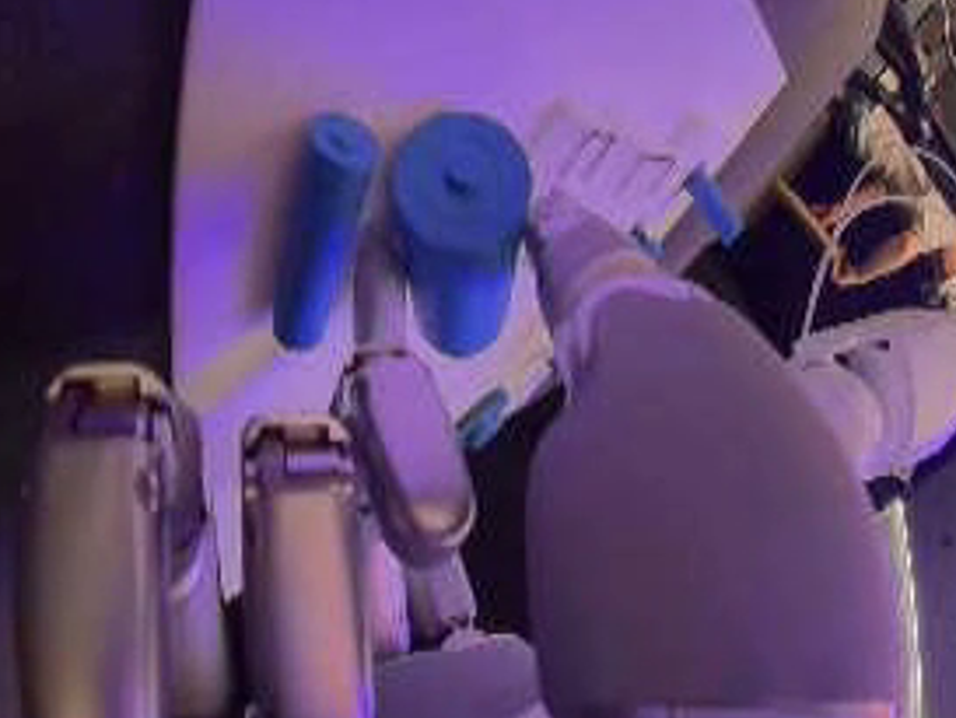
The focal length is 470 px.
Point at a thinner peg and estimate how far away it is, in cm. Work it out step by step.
Location: (323, 225)
Endpoints: (286, 348), (350, 115)
Span in the image = sqrt((350 - 286)**2 + (348 - 115)**2) = 242 px
Physical span ~ 5.1 cm
Depth = focal length * physical span / span in the image = 470 * 5.1 / 242 = 9.9 cm
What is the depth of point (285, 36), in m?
0.069
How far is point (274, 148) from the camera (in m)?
0.085
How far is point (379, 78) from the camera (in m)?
0.090
